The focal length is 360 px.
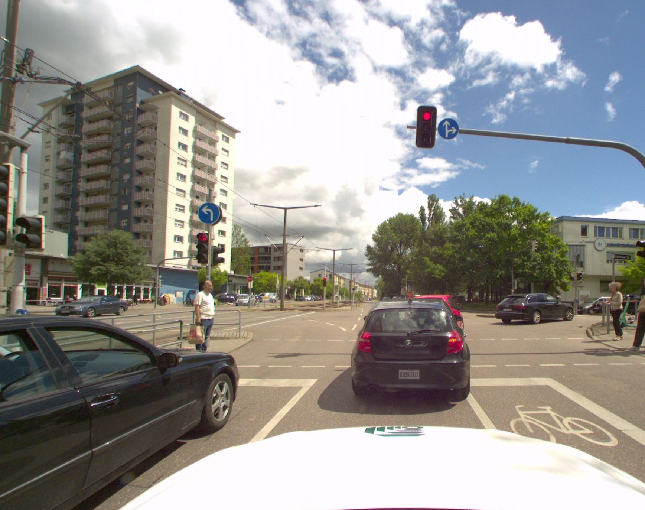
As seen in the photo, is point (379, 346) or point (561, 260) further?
point (561, 260)

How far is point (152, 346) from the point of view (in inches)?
139

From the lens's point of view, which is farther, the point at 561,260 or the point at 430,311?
the point at 561,260

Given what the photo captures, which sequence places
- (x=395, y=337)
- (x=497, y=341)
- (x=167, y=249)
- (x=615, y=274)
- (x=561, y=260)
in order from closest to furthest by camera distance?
(x=395, y=337), (x=497, y=341), (x=561, y=260), (x=615, y=274), (x=167, y=249)

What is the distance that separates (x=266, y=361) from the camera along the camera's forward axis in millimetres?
8220

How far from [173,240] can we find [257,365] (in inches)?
2660

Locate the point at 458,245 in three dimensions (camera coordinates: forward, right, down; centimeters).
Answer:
(4356, 1729, -121)

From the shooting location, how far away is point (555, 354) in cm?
745

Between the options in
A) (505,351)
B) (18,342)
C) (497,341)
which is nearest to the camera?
(18,342)

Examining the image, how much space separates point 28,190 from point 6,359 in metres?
6.18

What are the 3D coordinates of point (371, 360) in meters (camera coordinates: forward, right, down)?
(4.68, 0.68, 1.39)

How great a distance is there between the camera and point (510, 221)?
112 ft

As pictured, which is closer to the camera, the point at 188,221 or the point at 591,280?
the point at 591,280

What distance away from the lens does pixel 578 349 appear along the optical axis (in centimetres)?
793

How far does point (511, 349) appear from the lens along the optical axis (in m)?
8.26

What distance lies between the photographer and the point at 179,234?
70766mm

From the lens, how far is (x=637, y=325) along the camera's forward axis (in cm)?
739

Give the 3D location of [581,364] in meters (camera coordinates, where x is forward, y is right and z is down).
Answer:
(6.26, 5.20, 2.15)

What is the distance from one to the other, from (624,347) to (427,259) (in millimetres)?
36145

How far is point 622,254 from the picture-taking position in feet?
44.4

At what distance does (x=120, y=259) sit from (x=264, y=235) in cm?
2273

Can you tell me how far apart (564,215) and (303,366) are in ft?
137

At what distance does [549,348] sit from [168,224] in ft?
226
